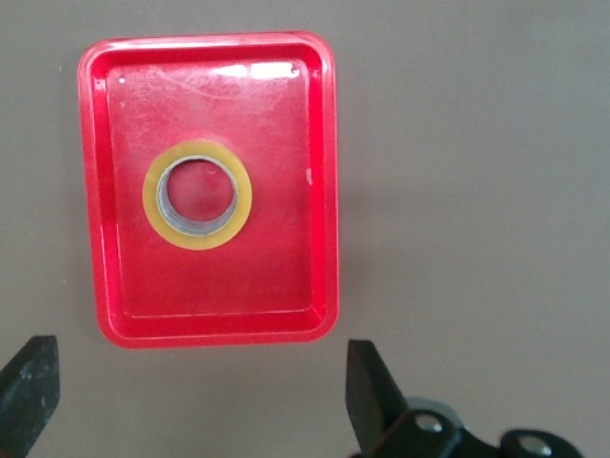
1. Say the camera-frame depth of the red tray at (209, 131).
Depth: 54.3 cm.
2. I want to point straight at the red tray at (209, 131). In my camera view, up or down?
Go up.
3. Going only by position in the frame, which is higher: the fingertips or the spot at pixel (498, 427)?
The fingertips are higher in the frame.
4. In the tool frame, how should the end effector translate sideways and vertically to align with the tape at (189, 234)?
The gripper should go 3.7 cm left and 4.4 cm down.
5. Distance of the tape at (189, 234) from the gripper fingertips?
It's 34.5 cm.
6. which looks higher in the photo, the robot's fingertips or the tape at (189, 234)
The tape at (189, 234) is higher in the photo.
